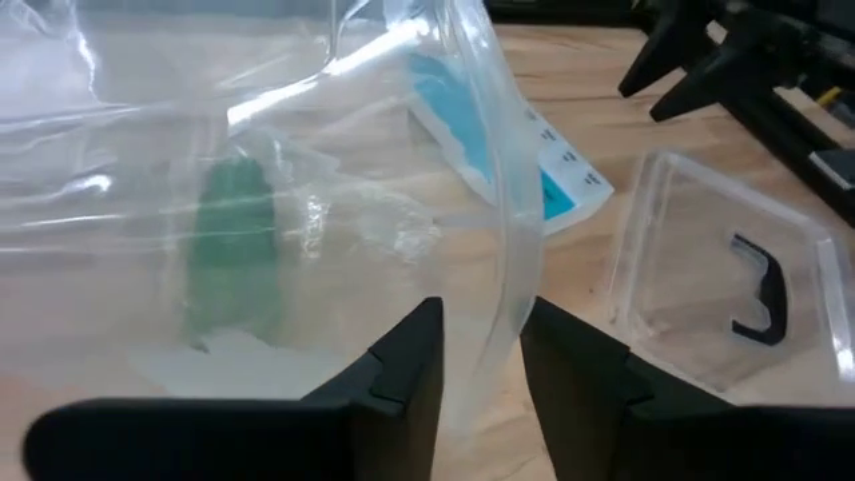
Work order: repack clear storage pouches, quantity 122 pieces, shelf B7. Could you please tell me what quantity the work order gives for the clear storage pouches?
The work order gives a quantity of 122 pieces.
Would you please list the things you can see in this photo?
There is a clear plastic bag, a green object seen through it, a blue and white packet or box, a clear plastic container with a black curved piece, and black gripper parts on a wooden surface.
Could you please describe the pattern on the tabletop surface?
Light wood grain
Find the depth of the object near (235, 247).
0.263 metres.
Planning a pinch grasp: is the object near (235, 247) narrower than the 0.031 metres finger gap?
Nope.
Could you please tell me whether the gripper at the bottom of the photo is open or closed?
The gripper's fingers are slightly apart at the tips, with the edge of the clear plastic between them, so it is nearly closed.
